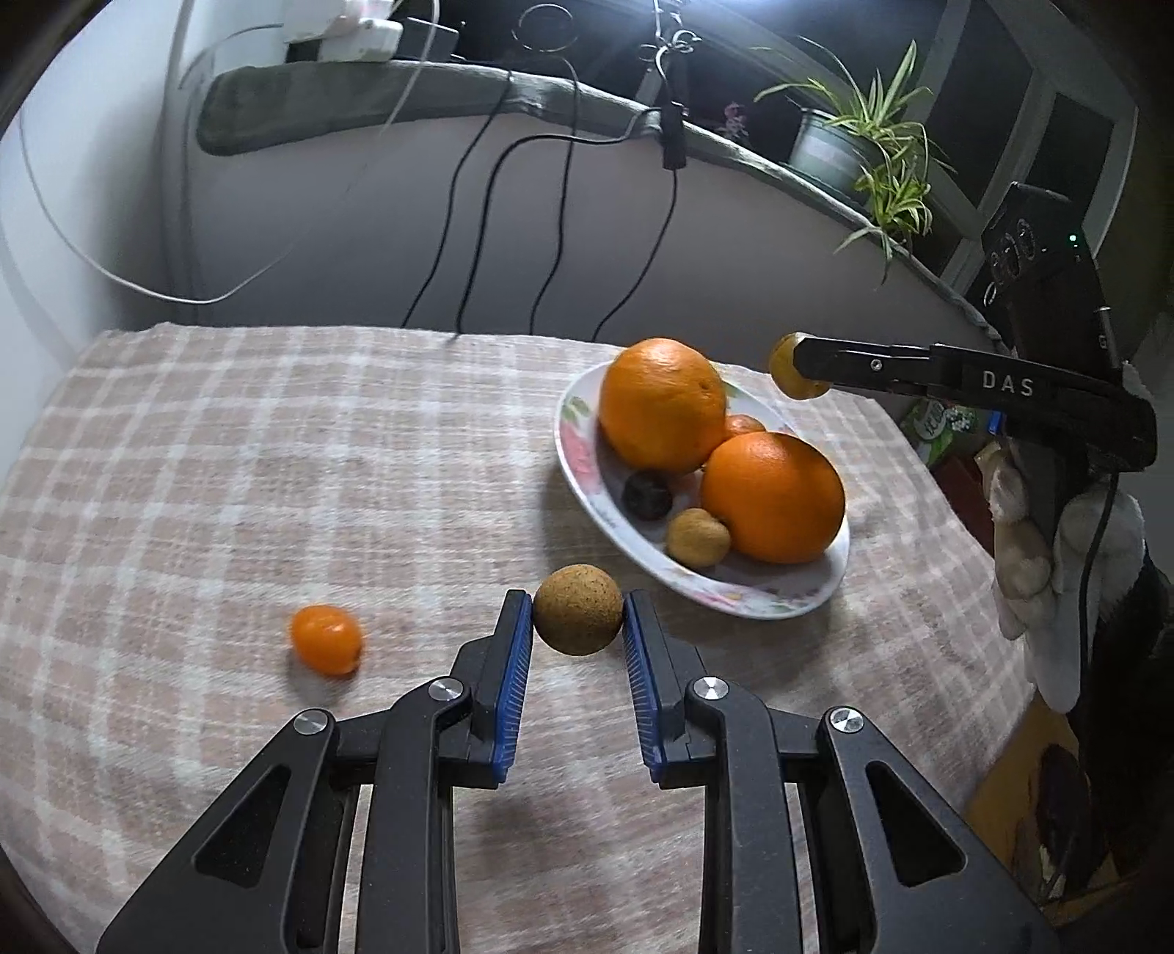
Operator: With a depth crop keeping only points farther than some threshold, which of the rough brown ball-shaped fruit at <577, 609> or the tan fruit at <698, 536> could be kept while the other is removed?
Robot: The tan fruit.
Operator: If they were exactly equal in size, which would fill more of the frame: the kumquat or the tan fruit at <698, 536>?
Robot: The kumquat.
Operator: If a strip of tape covers one side edge of the picture far enough to hide the tan fruit at <698, 536> but not the kumquat, which edge is it on: right or left?
Robot: Right.
Operator: If a ripple spread out evenly in all directions from the camera, which object would it pass first, the kumquat or the dark fruit at <648, 494>?
Robot: The kumquat.
Operator: For the rough brown ball-shaped fruit at <577, 609> and the dark fruit at <648, 494> to be equally far from the camera by moving only the dark fruit at <648, 494>, should the dark fruit at <648, 494> go away from the camera or toward the camera?
Robot: Toward the camera.
